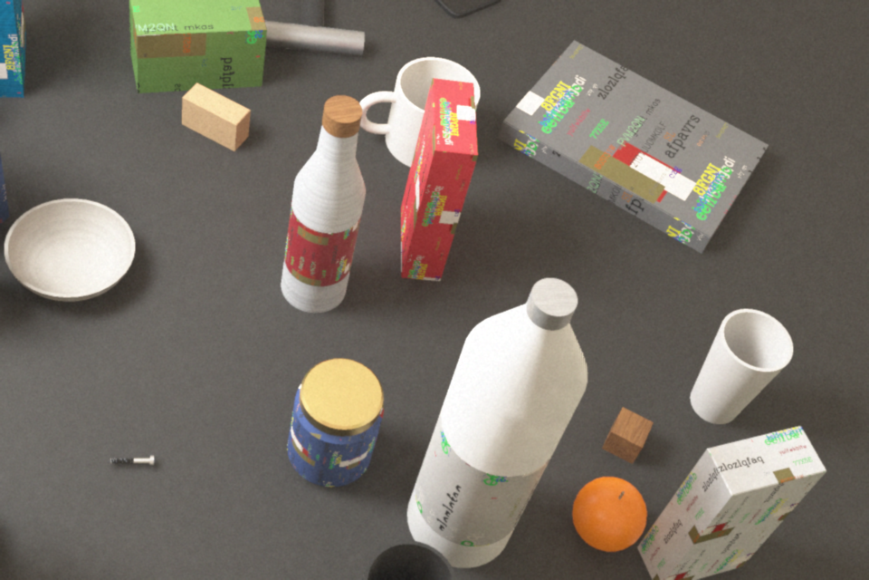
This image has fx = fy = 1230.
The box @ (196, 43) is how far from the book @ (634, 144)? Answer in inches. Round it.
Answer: 18
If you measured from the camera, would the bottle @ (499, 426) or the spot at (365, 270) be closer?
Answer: bottle @ (499, 426)
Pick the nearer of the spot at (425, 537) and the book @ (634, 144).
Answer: spot at (425, 537)
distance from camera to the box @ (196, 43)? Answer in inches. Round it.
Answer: 48
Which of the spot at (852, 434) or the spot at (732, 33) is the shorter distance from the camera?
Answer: spot at (852, 434)
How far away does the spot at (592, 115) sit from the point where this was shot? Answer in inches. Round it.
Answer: 52
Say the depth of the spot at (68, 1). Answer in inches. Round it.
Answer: 52
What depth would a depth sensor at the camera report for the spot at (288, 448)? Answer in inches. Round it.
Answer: 40
